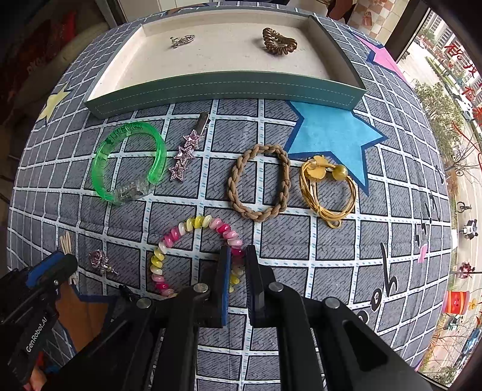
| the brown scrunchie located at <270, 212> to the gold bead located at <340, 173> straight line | 6.5 centimetres. |
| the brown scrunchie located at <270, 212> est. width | 4.6 centimetres. |
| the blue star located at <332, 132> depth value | 14.3 centimetres. |
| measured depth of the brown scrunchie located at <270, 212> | 12.8 centimetres. |
